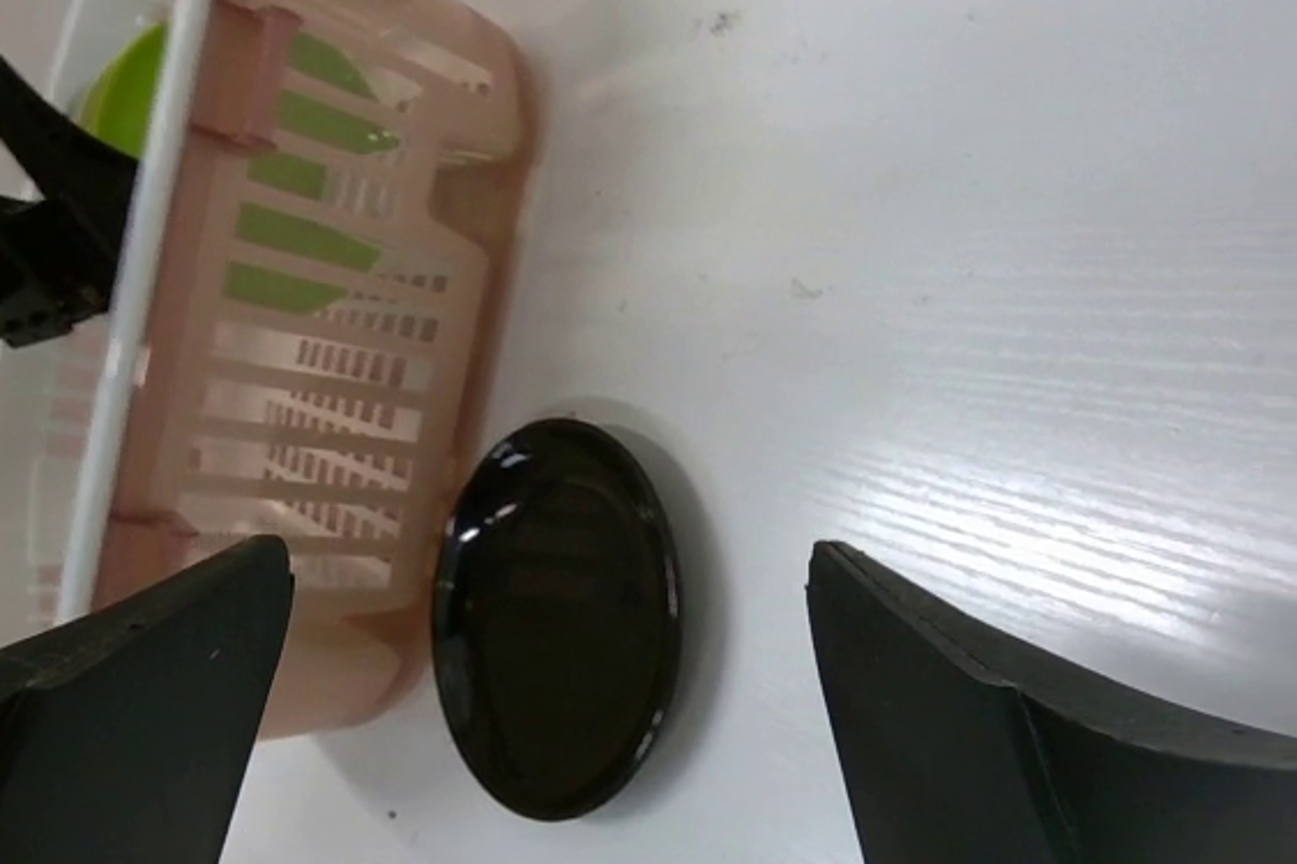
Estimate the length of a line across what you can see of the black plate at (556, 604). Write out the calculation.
Actual size: about 14.6 cm
Edges: (557, 420), (557, 819)
Size in pixels = 819 - 420 = 399 px
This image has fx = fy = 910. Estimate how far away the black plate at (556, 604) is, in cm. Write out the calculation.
Distance = focal length * actual size / size in pixels = 910 * 14.6 / 399 = 33.3 cm
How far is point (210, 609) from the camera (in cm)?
11.8
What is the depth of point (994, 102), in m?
0.250
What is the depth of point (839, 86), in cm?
29.2
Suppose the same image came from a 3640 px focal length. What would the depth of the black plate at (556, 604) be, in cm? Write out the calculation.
Distance = focal length * actual size / size in pixels = 3640 * 14.6 / 399 = 133.2 cm
